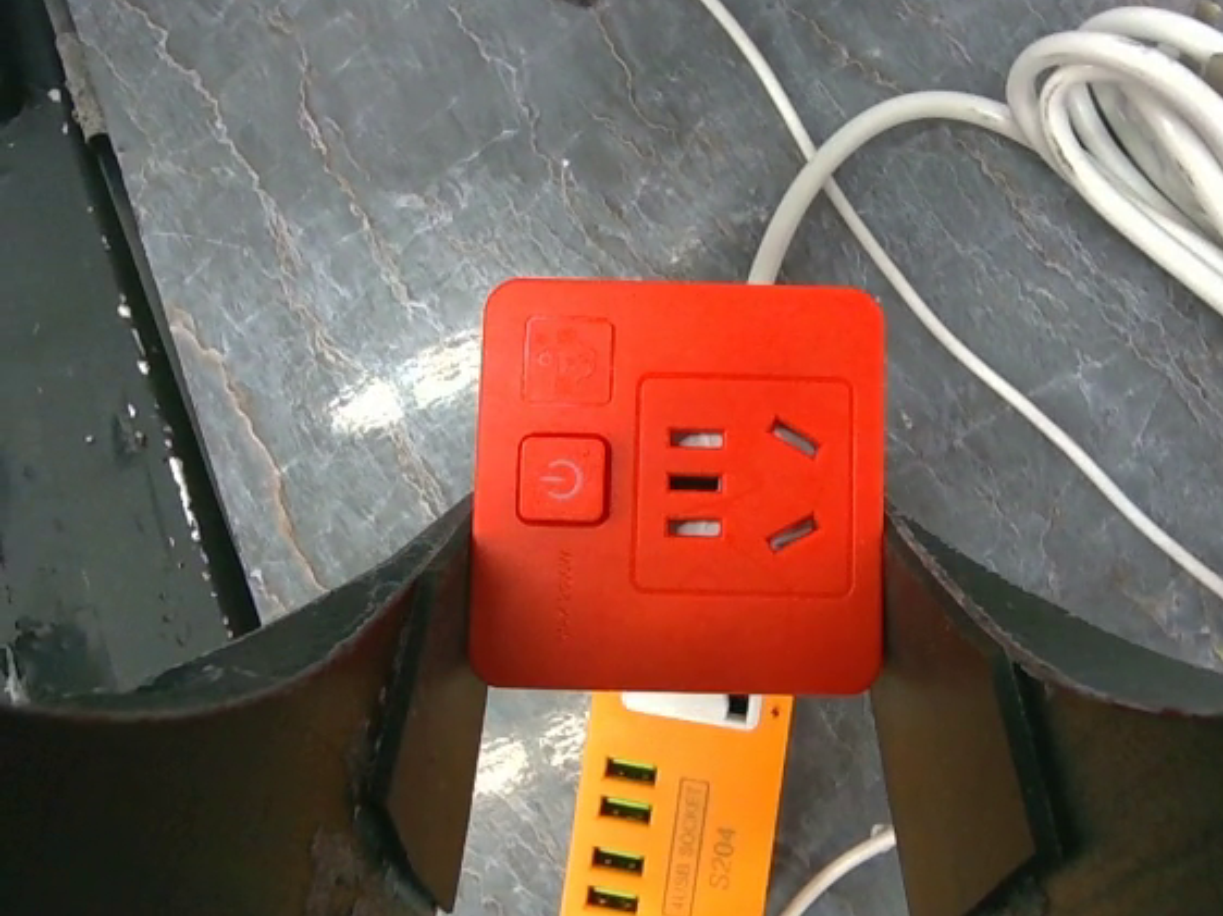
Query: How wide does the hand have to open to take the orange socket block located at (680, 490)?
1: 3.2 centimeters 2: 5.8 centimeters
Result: 2
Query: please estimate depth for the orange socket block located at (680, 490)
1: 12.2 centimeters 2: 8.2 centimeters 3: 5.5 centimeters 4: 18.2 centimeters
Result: 1
